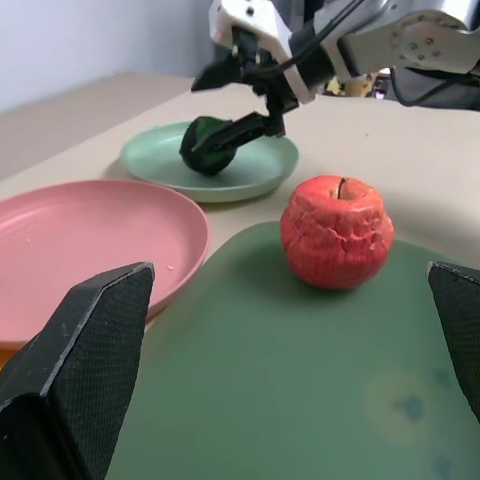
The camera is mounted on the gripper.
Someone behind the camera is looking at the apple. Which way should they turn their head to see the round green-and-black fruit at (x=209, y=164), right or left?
Left

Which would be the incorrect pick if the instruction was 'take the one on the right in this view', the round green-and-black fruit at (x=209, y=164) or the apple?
The round green-and-black fruit

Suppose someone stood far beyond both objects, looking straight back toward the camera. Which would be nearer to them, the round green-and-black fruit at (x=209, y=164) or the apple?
The round green-and-black fruit

